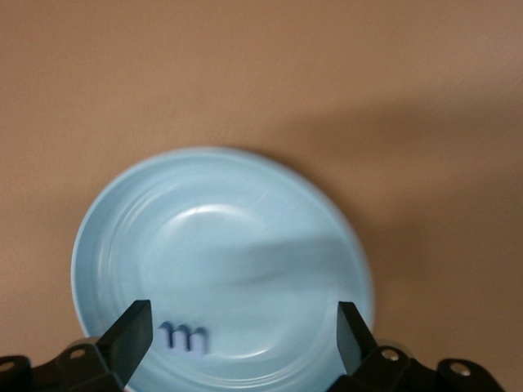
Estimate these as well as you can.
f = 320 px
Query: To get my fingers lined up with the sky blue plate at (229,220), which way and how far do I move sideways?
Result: About 1.3cm to the left, I think.
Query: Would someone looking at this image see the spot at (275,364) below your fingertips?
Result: Yes.
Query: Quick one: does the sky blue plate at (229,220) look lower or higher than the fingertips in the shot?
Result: The sky blue plate at (229,220) is higher in the shot.
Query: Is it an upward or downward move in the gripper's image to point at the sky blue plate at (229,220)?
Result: Camera frame says up.
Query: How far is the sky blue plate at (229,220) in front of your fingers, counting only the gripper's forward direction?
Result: About 5.1cm along the axis.
